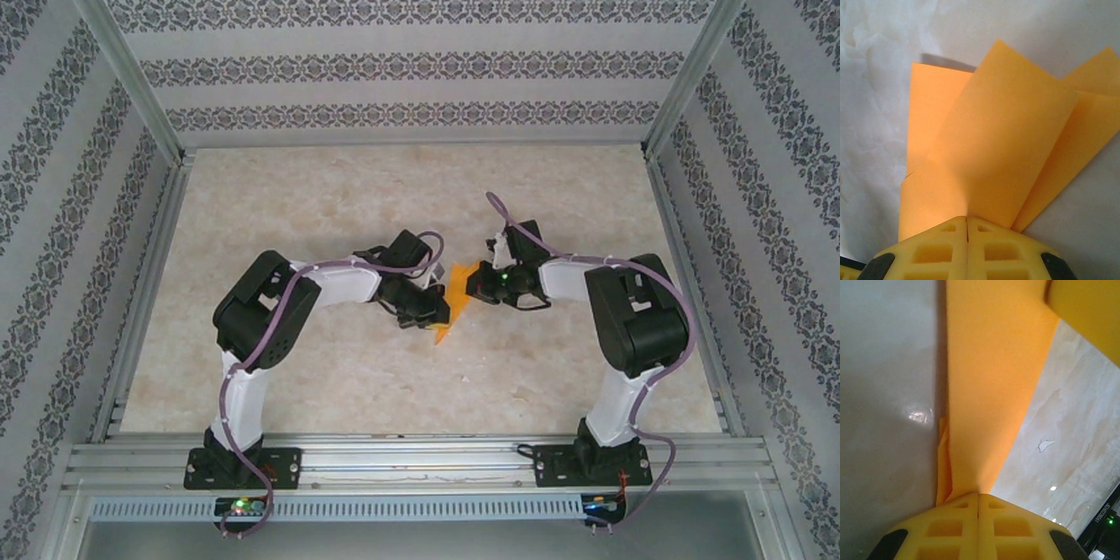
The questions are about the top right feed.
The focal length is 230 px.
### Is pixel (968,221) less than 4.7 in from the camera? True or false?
True.

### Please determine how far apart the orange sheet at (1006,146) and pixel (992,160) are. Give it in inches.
0.3 in.

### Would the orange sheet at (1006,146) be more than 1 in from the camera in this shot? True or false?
True.

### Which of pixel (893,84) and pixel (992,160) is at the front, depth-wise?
Pixel (992,160).

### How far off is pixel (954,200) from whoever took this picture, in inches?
3.7 in.

